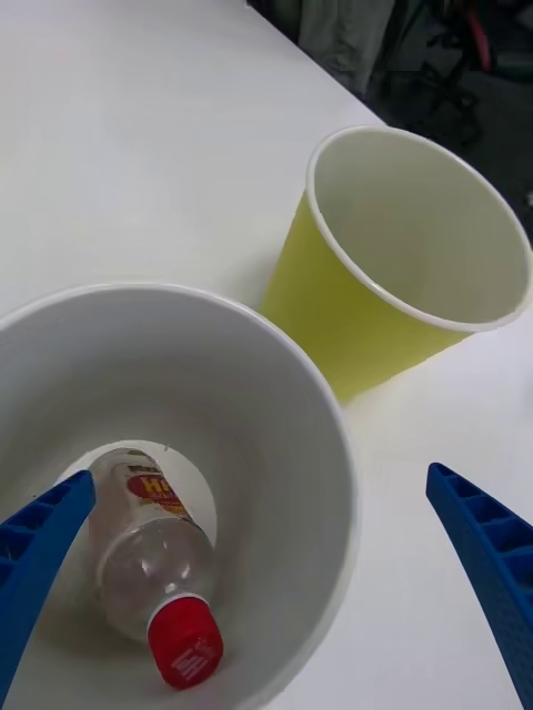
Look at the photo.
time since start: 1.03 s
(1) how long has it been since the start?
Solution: 1.03 s
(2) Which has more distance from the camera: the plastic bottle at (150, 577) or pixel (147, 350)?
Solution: I'd go with pixel (147, 350).
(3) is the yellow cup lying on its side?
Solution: no, it's standing up
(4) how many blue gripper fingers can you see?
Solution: there are two blue gripper fingers.
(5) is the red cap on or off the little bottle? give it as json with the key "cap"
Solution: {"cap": "on"}
